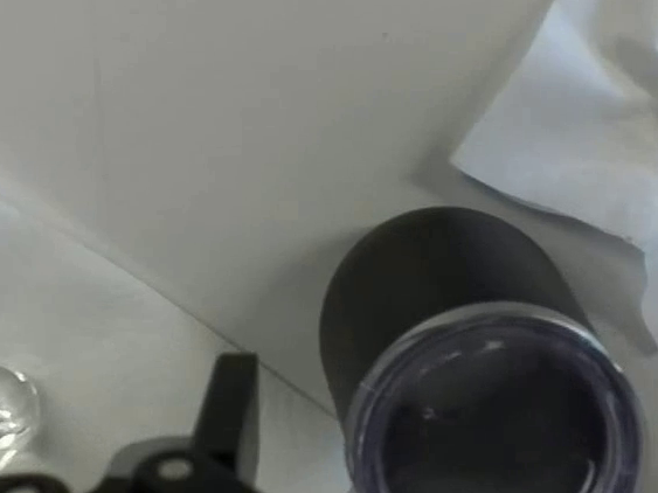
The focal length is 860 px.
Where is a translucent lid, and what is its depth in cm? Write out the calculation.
Pixel: (490, 426)
Endpoints: (348, 447), (639, 430)
Apparent span = √((639 - 348)² + (447 - 430)²) = 291 px
Real span ≈ 8.1 cm
Depth = focal length × real span / apparent span = 860 × 8.1 / 291 = 23.9 cm
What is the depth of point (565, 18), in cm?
30.1
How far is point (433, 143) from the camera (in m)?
0.321
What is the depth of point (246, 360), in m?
0.153
